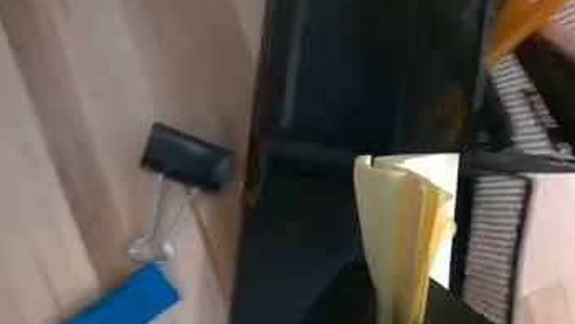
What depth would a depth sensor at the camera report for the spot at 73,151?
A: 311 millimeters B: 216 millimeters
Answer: B
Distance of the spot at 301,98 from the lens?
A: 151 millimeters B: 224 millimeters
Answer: B
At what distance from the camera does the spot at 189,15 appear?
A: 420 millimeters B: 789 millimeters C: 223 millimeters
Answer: C
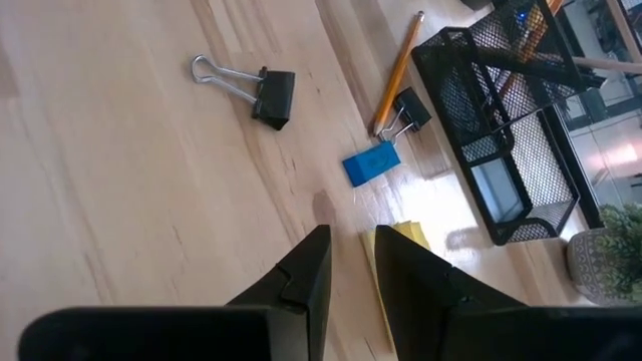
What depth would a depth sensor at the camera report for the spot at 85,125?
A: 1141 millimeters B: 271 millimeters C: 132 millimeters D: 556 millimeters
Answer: C
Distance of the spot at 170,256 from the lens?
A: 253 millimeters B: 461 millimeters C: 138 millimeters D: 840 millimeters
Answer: C
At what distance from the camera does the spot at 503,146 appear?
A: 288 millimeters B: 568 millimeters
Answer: A
